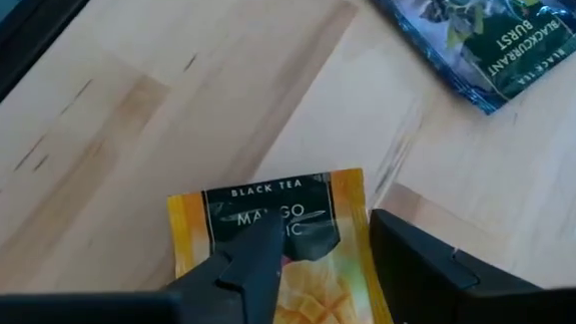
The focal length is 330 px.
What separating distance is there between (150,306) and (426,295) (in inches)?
2.23

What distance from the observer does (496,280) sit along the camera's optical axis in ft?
0.20

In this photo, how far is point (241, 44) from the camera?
0.16m

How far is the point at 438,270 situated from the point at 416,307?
14mm

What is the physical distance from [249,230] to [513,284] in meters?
0.06

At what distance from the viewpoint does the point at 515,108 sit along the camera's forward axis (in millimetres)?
151

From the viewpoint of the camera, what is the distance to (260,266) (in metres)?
0.07

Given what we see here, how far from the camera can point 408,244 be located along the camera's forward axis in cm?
7.7

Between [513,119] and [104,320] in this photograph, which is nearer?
[104,320]

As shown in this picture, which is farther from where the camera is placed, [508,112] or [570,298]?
[508,112]

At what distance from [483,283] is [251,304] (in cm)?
4.5

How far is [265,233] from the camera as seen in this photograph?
0.09 metres

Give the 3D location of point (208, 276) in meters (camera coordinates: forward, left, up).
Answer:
(0.064, 0.015, -0.022)

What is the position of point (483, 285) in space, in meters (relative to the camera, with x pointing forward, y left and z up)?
(0.058, -0.036, -0.023)

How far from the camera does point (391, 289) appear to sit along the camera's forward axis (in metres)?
0.09

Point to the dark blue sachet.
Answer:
(485, 35)

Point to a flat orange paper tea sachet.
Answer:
[320,286]

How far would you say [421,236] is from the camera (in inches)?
3.21

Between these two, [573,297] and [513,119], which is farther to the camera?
[513,119]
